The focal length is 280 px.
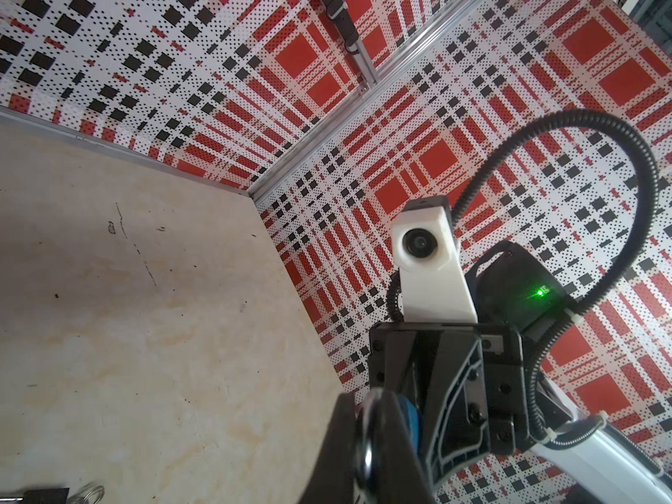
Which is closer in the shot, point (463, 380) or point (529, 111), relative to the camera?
point (463, 380)

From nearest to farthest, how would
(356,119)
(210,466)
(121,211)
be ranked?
(210,466) → (121,211) → (356,119)

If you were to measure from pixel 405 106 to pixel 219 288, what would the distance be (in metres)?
0.59

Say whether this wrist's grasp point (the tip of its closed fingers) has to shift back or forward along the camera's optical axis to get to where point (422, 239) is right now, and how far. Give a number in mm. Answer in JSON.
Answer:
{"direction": "forward", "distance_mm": 73}

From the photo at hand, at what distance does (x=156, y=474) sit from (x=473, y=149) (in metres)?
0.76

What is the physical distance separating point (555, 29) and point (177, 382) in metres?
0.95

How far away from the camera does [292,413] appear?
0.53 metres

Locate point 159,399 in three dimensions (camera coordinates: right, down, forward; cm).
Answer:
(-21.8, 17.3, 38.4)

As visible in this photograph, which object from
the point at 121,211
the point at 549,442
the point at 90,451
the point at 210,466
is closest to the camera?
the point at 549,442

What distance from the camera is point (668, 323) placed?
48.0 cm

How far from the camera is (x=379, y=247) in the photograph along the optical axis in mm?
735

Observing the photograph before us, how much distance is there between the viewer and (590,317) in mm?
533

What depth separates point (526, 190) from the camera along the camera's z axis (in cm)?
58.9

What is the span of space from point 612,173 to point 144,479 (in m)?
0.88

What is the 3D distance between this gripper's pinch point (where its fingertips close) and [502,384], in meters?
0.12

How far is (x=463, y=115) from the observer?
649mm

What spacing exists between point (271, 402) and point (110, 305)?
0.28 metres

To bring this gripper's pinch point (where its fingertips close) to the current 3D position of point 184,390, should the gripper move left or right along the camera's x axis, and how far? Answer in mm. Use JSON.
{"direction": "left", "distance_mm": 213}

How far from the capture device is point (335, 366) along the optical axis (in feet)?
2.57

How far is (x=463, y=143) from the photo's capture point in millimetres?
649

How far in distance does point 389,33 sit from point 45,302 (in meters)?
0.74

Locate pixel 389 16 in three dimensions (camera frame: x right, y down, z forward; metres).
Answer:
(0.120, -0.479, 0.601)

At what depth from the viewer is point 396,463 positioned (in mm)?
64

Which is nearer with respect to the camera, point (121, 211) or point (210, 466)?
point (210, 466)

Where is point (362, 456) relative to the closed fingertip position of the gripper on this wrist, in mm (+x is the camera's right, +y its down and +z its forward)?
(-3, -3, -24)

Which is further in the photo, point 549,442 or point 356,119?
point 356,119

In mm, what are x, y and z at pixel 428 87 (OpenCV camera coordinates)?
(236, -387, 688)
